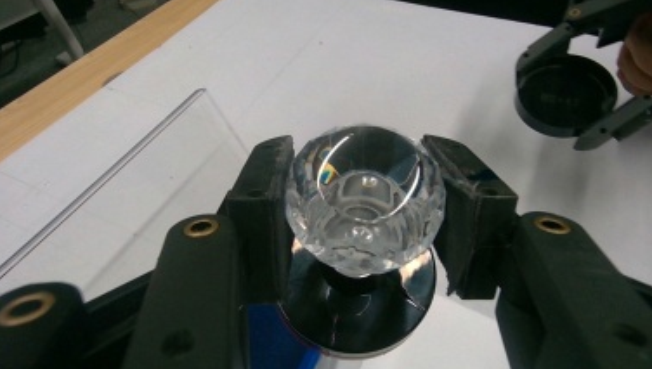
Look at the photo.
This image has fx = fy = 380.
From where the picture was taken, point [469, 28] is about 0.424 m away.
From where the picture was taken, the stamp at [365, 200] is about 0.094 m away.
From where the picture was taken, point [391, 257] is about 0.090 m away.
